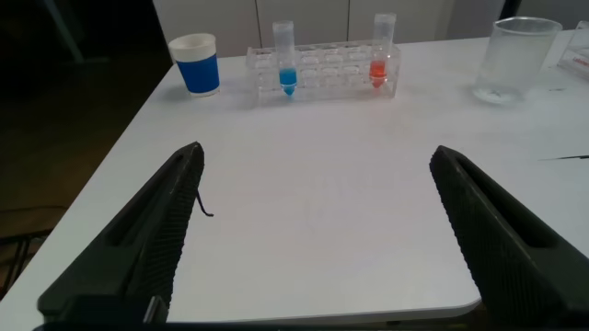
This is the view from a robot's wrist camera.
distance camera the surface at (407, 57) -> 60.1 cm, roughly.
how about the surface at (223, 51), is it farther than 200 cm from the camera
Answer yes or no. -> no
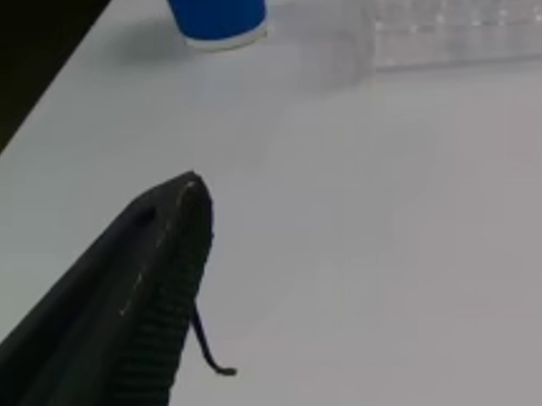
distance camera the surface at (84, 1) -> 277.0 cm, roughly.
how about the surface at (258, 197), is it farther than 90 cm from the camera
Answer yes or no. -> no
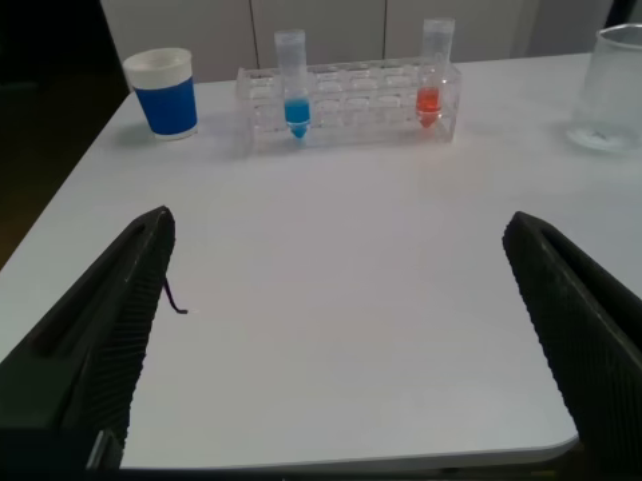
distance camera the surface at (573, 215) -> 38.4 cm, roughly.
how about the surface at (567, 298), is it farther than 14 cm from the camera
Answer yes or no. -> no
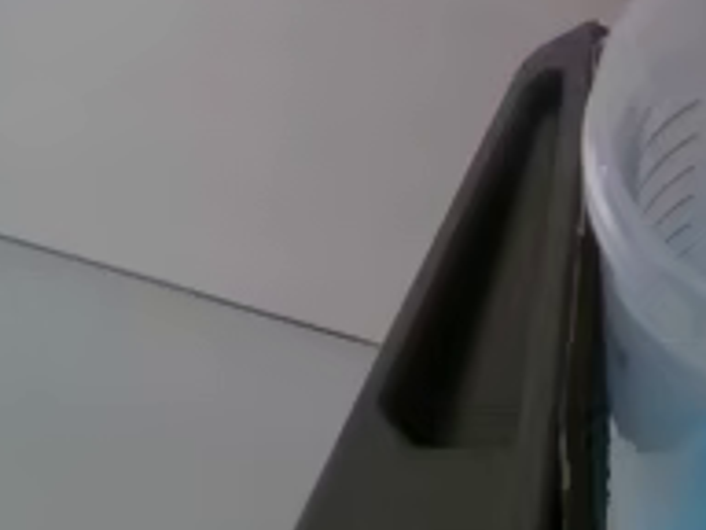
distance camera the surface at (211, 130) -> 96.8 cm, roughly.
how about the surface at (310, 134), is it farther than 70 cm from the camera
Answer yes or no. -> yes
